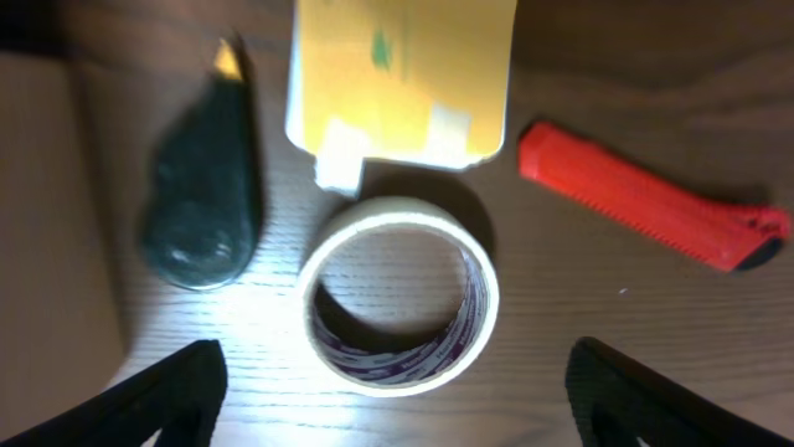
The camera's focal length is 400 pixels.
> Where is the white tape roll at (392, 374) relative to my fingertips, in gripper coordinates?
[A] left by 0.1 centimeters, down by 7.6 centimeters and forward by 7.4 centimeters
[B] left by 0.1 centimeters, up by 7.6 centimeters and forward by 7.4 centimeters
A
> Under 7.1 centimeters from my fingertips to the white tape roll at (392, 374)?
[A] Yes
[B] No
B
